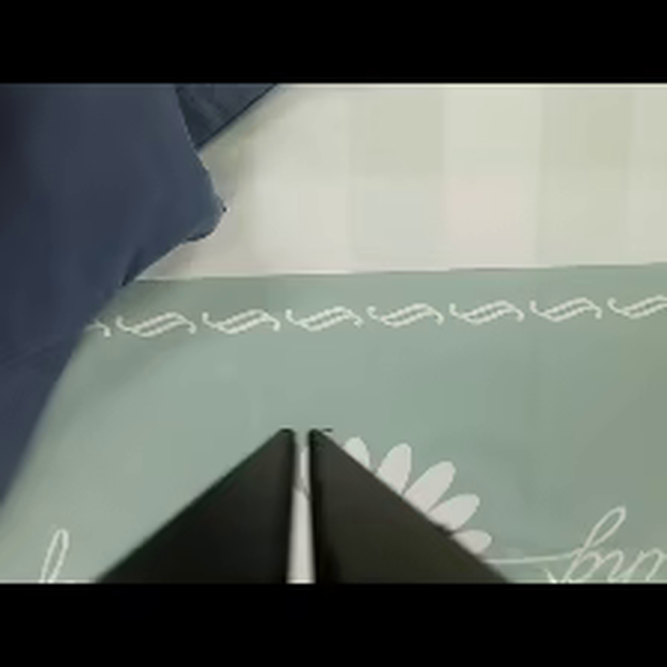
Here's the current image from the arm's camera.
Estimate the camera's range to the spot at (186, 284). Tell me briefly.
29.3 cm, roughly.
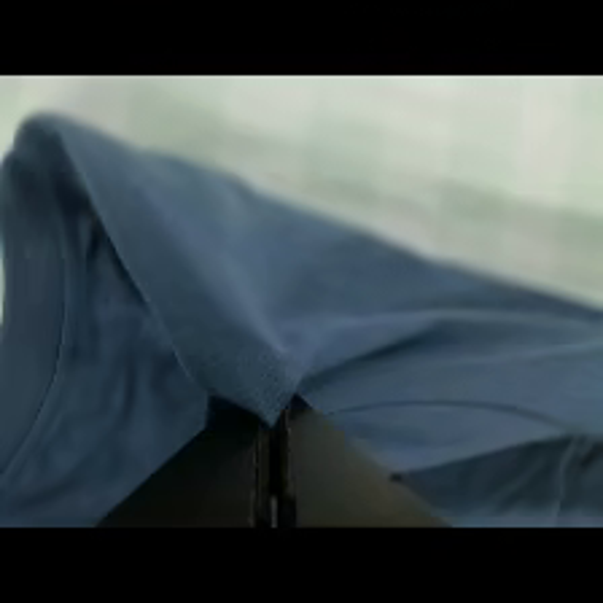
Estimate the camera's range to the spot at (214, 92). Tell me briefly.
26.4 cm, roughly.
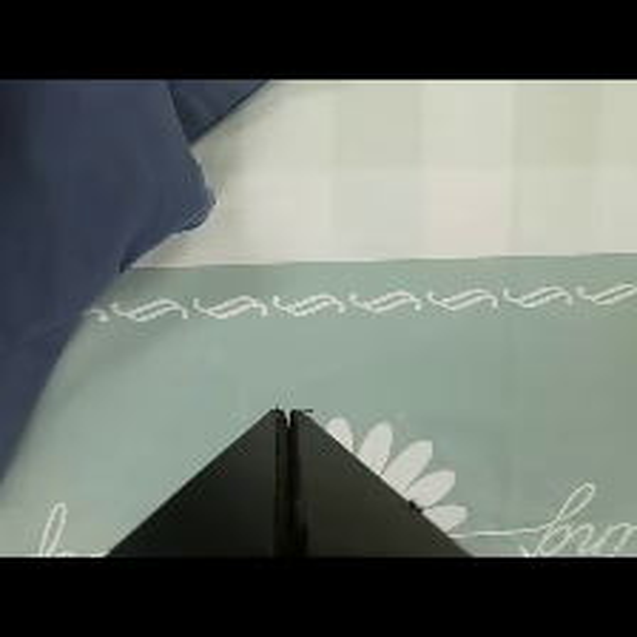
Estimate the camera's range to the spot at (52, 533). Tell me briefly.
30.9 cm, roughly.
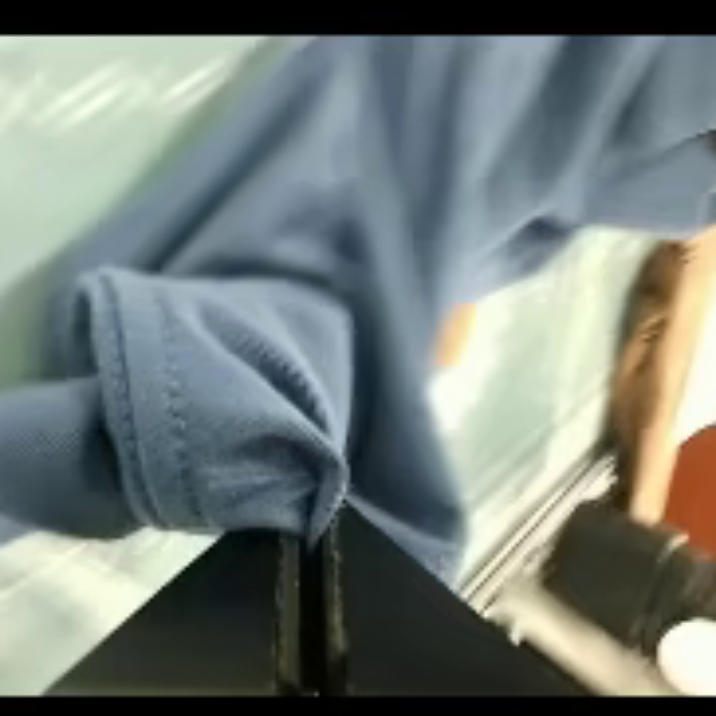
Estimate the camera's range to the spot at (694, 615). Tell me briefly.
59.9 cm, roughly.
